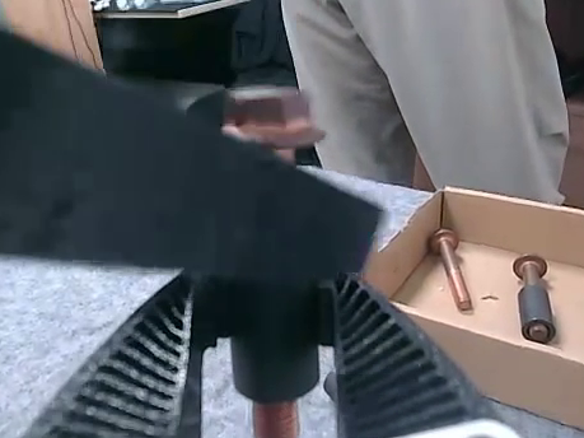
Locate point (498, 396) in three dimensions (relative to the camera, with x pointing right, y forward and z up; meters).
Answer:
(0.102, 0.289, -0.087)

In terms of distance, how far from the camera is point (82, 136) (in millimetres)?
78

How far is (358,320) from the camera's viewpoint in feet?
0.35

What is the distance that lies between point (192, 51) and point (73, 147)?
1.82m

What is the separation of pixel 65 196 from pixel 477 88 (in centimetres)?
62.0

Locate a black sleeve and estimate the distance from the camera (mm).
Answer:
(275, 353), 121 mm

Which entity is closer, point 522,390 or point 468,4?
point 522,390

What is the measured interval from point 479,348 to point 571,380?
0.138 ft

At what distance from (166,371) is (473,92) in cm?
60.9

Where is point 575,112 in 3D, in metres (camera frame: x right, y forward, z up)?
(0.465, 0.927, 0.174)

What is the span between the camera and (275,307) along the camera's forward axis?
0.12 metres

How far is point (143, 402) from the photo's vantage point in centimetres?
8.9

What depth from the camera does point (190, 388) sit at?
0.10m

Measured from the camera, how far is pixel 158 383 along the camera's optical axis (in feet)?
0.30

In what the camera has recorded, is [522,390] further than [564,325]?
No

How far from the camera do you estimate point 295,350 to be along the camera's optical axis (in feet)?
0.40

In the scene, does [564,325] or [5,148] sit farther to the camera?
[564,325]

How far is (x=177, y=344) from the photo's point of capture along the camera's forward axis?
100 millimetres
